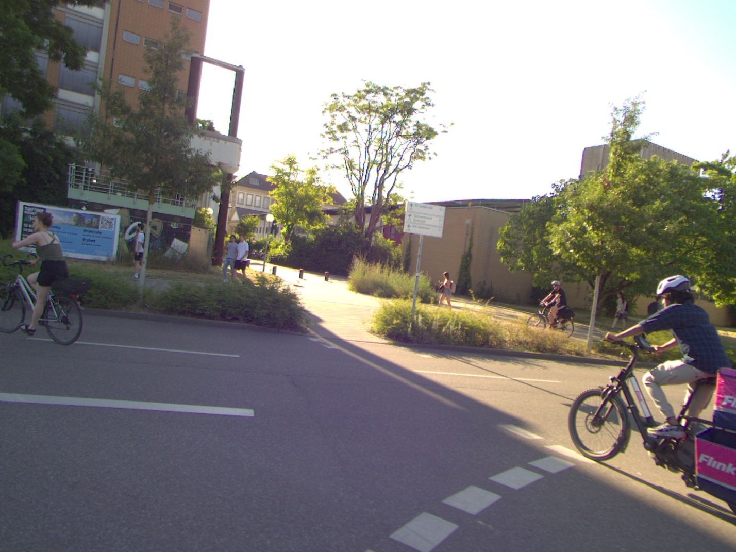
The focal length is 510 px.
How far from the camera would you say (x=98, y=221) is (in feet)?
61.9

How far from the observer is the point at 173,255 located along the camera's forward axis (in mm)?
20411

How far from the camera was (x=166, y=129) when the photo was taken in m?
10.6

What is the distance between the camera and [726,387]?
421cm

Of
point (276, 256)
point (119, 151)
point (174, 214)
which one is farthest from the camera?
point (276, 256)

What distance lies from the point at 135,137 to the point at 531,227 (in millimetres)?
18565

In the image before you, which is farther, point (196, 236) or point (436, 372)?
point (196, 236)

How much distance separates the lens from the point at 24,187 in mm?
24883

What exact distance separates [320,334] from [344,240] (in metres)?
33.0

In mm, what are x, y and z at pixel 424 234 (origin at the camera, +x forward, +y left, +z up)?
(12773, -1420, 1005)

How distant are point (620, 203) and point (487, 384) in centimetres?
802

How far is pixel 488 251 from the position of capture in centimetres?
3333

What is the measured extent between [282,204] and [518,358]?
130 feet

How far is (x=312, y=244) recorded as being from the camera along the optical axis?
46.9m

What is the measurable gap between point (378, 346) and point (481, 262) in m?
22.9

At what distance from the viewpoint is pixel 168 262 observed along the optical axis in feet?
66.4

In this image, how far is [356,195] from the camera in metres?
46.7

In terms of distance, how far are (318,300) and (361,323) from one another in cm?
433

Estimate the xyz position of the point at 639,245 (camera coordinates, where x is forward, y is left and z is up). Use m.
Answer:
(13.86, -7.31, 0.78)

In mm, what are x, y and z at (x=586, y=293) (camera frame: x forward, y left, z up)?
(38672, -16443, -1292)

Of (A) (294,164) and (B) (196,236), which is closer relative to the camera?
(B) (196,236)

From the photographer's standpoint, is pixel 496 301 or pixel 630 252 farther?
pixel 496 301

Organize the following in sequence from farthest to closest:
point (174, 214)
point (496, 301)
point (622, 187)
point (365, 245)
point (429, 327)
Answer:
1. point (365, 245)
2. point (496, 301)
3. point (174, 214)
4. point (622, 187)
5. point (429, 327)
